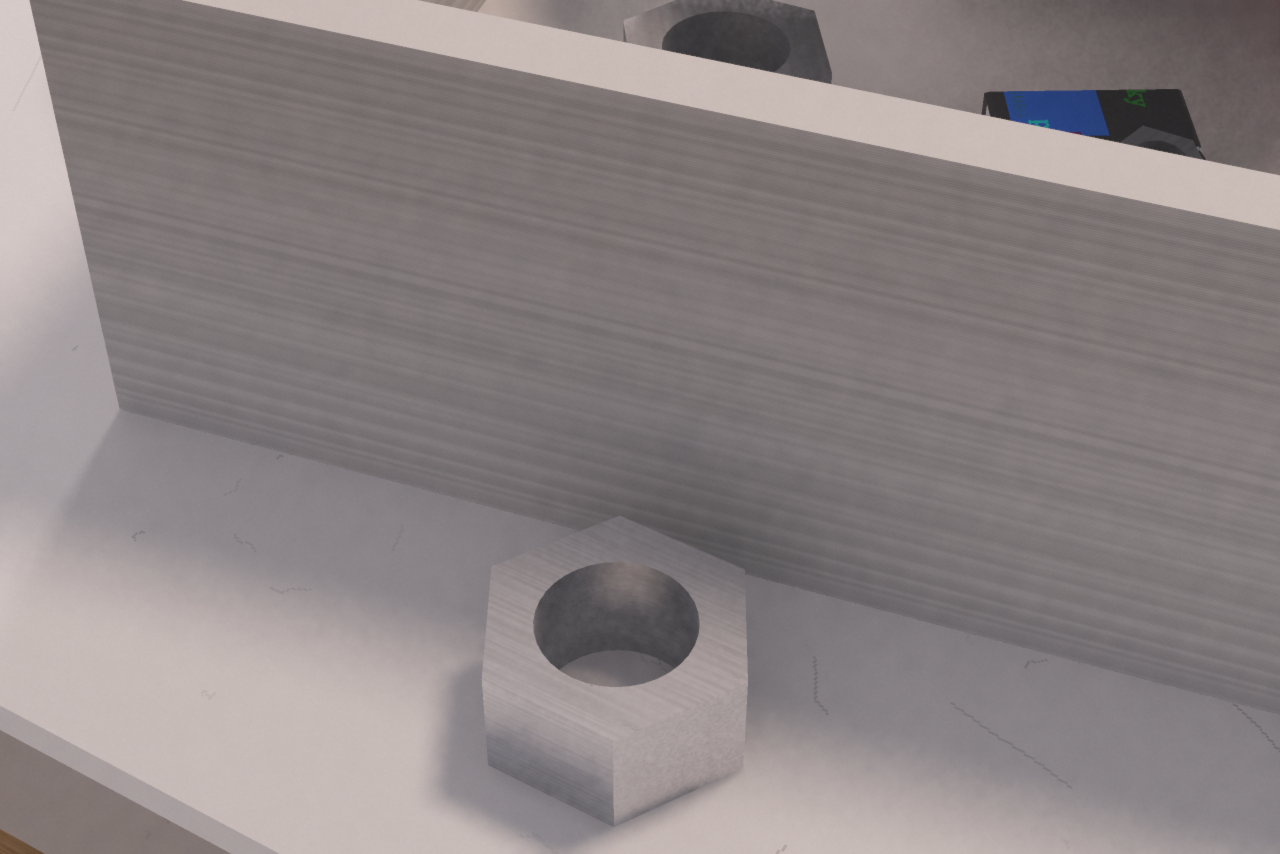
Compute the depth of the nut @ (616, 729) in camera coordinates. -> roughly 25.8 cm
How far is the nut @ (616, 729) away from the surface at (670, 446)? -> roughly 4.5 cm
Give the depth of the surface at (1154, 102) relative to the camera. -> roughly 33.6 cm
